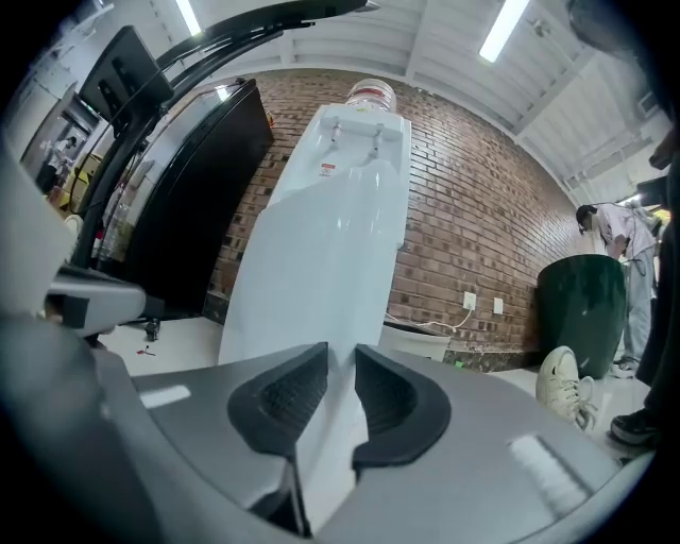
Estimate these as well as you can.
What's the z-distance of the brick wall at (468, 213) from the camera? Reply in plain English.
About 779 mm.

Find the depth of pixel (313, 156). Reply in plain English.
About 367 mm from the camera.

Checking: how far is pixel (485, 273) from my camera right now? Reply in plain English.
The depth is 723 mm.

